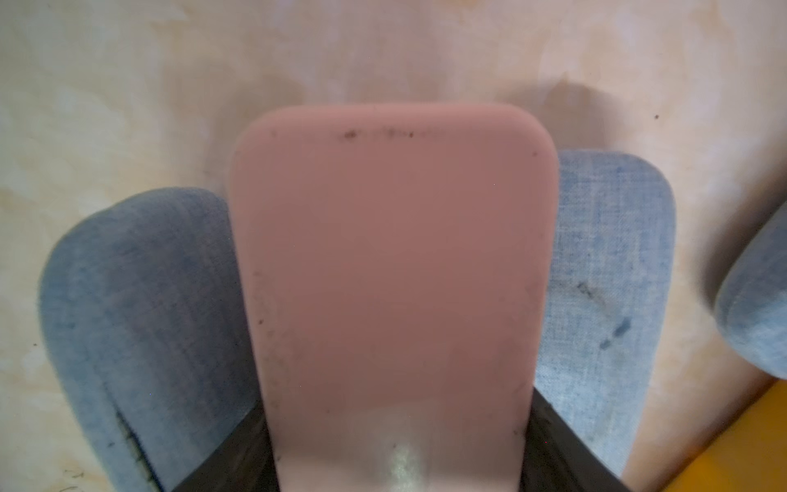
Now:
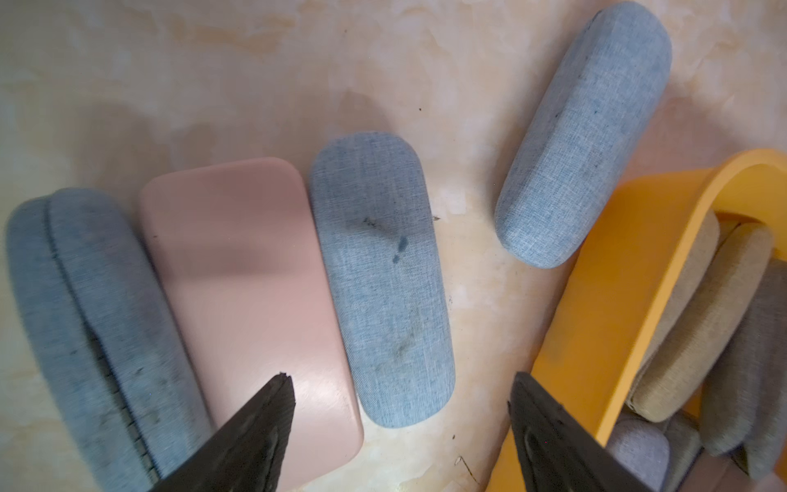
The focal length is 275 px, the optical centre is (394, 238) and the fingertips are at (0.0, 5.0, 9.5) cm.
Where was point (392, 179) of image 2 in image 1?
[637, 234]
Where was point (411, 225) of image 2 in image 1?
[643, 304]
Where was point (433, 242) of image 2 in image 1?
[660, 329]
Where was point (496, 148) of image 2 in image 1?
[745, 189]
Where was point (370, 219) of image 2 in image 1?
[588, 285]
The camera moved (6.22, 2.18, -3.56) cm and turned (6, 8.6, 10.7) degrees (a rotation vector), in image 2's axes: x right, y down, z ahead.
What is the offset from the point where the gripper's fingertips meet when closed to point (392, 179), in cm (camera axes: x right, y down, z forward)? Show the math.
Match in image 1: (637, 234)
Lens distortion: small
Without the rotation = (637, 234) rotated by (-6, -8.6, -10.7) degrees = (569, 225)
Disparity in x = 569 - 392 = 177 px
Pixels from centre = 569 - 394 = 175 px
Depth = (focal length · move right - pixels from centre · move ahead) / disparity = (275 · 6.22 - 175 · (-3.56)) / 177 = (1710.5 - (-623)) / 177 = 2333.5 / 177 = 13.2 cm
Right of the camera = (x - centre x) · depth / focal length = (392 - 394) · 13.2 / 275 = -0.1 cm
Down from the camera = (y - centre y) · depth / focal length = (179 - 238) · 13.2 / 275 = -2.8 cm
From the fingertips = (right, down, depth) - fingertips = (-0.1, -2.8, 13.2) - (0.0, 5.0, 9.5) = (-0.1, -7.8, 3.7) cm
Between the fingers? no
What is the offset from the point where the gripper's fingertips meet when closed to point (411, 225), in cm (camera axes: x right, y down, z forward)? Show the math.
Match in image 1: (643, 304)
Lens distortion: small
Without the rotation = (643, 304) rotated by (-6, -8.6, -10.7) degrees = (590, 286)
Disparity in x = 590 - 411 = 179 px
Pixels from centre = 590 - 394 = 196 px
Depth = (focal length · move right - pixels from centre · move ahead) / disparity = (275 · 6.22 - 196 · (-3.56)) / 179 = (1710.5 - (-697.76)) / 179 = 2408.26 / 179 = 13.5 cm
Right of the camera = (x - centre x) · depth / focal length = (411 - 394) · 13.5 / 275 = 0.8 cm
Down from the camera = (y - centre y) · depth / focal length = (225 - 238) · 13.5 / 275 = -0.6 cm
From the fingertips = (right, down, depth) - fingertips = (0.8, -0.6, 13.5) - (0.0, 5.0, 9.5) = (0.8, -5.6, 4.0) cm
Between the fingers? no
